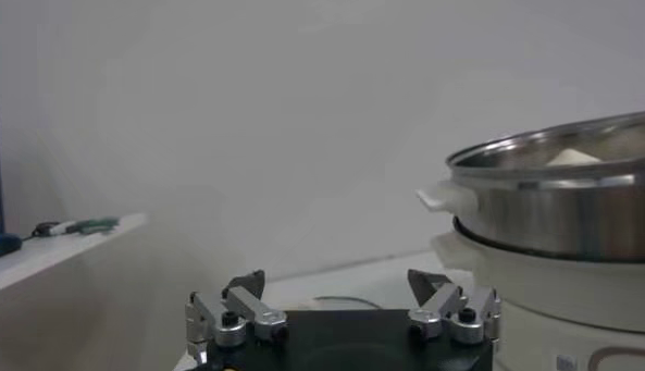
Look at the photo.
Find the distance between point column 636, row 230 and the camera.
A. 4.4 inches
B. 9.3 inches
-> B
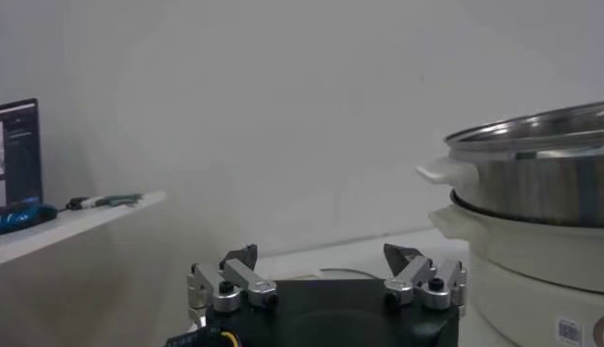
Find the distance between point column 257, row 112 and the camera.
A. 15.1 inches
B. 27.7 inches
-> B
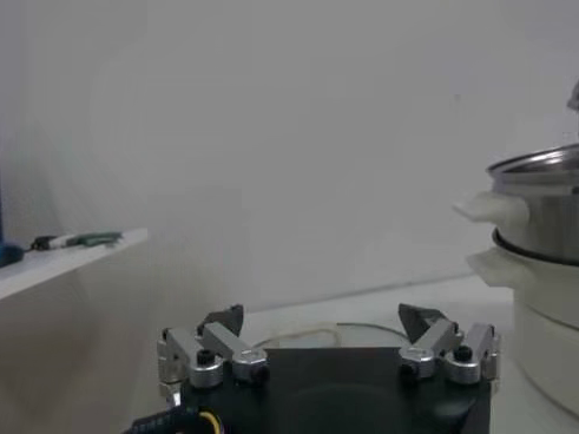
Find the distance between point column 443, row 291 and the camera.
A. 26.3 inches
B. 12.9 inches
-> A
